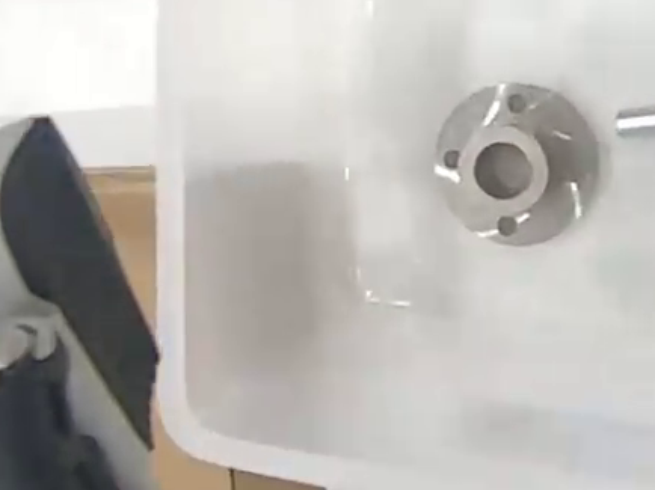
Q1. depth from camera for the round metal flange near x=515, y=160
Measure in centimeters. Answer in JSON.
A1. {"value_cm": 23.3}

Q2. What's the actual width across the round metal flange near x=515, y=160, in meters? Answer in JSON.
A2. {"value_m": 0.053}

